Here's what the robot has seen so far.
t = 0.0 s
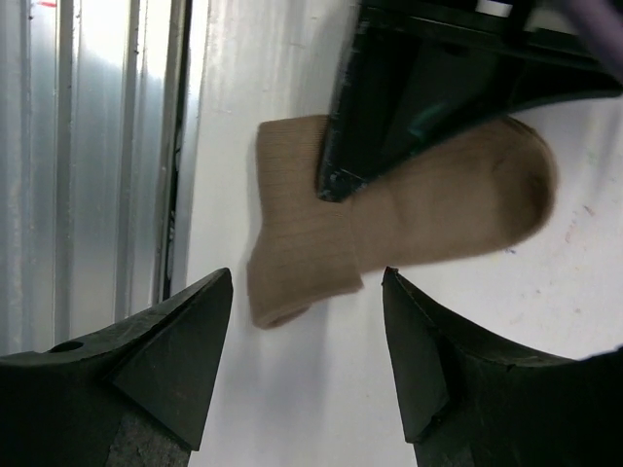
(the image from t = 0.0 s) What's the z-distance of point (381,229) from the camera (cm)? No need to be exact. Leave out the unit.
20

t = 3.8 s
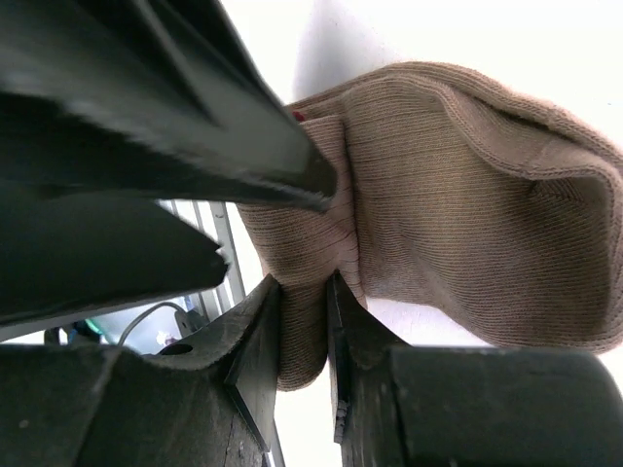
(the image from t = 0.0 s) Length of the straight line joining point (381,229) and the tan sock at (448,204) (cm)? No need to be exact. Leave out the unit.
4

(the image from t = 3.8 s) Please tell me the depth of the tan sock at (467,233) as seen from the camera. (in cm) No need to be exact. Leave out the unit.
11

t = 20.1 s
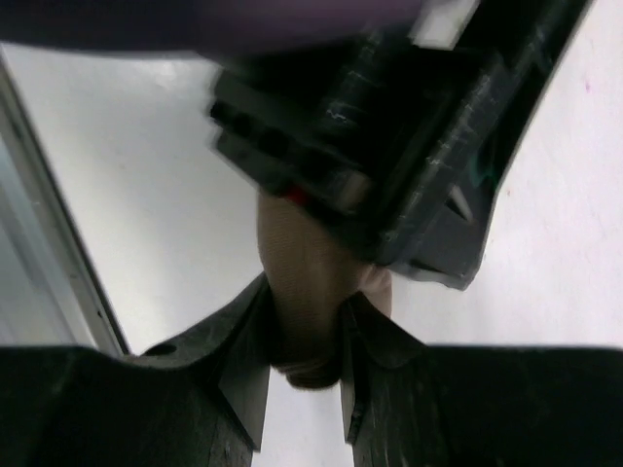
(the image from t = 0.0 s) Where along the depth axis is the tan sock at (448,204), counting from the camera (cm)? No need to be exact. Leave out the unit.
21

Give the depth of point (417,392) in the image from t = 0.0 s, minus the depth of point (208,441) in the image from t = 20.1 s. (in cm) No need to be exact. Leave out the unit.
3

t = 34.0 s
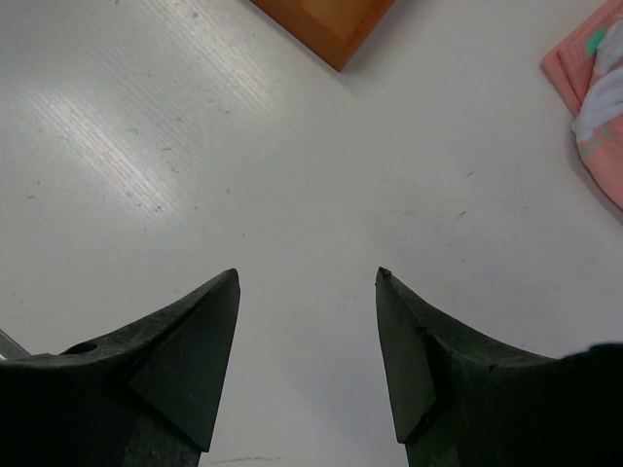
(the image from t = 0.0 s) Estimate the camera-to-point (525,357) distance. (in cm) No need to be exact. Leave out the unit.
7

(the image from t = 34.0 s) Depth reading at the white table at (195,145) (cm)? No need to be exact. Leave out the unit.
33

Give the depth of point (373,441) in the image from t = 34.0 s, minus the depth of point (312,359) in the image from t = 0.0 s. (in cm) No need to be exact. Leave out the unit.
15

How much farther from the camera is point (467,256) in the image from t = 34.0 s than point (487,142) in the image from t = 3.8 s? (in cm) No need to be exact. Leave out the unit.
26

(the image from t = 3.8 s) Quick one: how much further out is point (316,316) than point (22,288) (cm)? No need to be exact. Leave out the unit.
6

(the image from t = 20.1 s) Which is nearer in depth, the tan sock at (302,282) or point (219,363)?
point (219,363)

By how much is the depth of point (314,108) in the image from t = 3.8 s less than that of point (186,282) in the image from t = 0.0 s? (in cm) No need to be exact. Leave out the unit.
7

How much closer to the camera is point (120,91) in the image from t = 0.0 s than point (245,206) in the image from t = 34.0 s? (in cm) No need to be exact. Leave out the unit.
16

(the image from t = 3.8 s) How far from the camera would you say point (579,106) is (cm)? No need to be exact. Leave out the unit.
9

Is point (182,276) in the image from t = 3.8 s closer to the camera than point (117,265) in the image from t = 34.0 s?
yes

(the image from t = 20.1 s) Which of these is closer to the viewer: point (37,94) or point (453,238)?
point (453,238)

